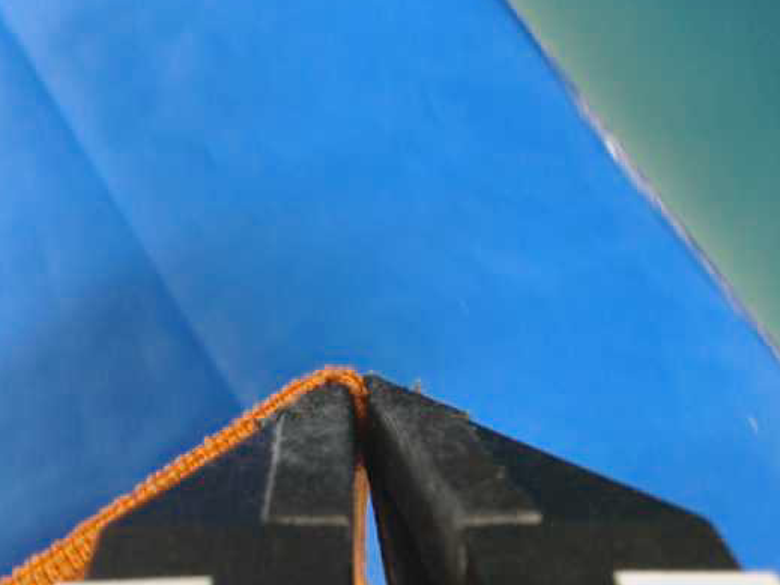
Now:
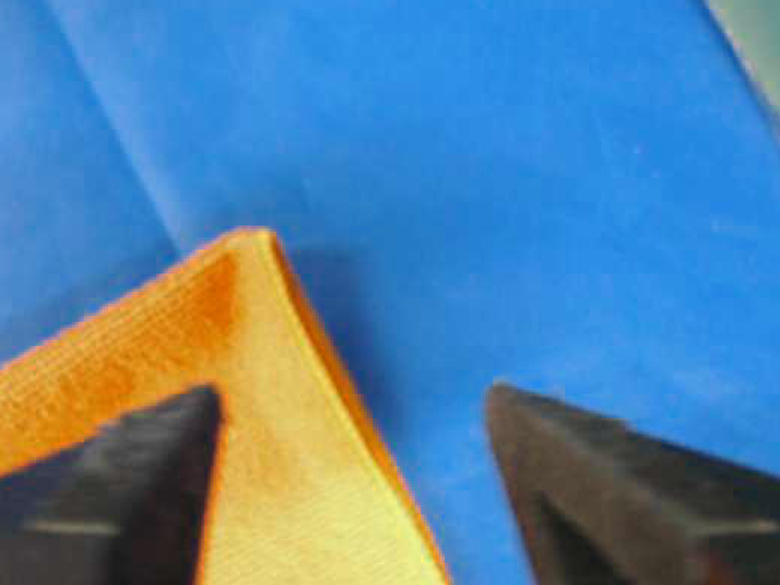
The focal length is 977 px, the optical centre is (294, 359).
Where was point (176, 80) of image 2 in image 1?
[28, 40]
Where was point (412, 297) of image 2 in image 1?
[215, 179]
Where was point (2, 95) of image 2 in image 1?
out of view
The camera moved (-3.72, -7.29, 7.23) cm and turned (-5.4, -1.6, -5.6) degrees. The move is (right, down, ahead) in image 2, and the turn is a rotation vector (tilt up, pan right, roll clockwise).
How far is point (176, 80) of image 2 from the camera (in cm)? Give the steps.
Same point in image 1: (28, 40)
Lens distortion: small
With the camera's turn undone = (28, 40) rotated by (5.4, 1.6, 5.6) degrees = (86, -87)
Disparity in y = -87 − 80 = -167 px
Pixels from centre = -87 − 359 = -446 px
Depth = (focal length × move down − pixels from centre × move ahead) / disparity = (977 × (-7.29) − (-446) × 7.23) / (-167) = (-7122.33 − (-3224.58)) / (-167) = -3897.75 / (-167) = 23.3 cm
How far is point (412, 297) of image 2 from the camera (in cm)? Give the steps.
Same point in image 1: (215, 179)
Lens distortion: small
With the camera's turn undone = (215, 179) rotated by (5.4, 1.6, 5.6) degrees = (264, 77)
Disparity in y = 77 − 297 = -220 px
Pixels from centre = 77 − 359 = -282 px
Depth = (focal length × move down − pixels from centre × move ahead) / disparity = (977 × (-7.29) − (-282) × 7.23) / (-220) = (-7122.33 − (-2038.86)) / (-220) = -5083.47 / (-220) = 23.1 cm
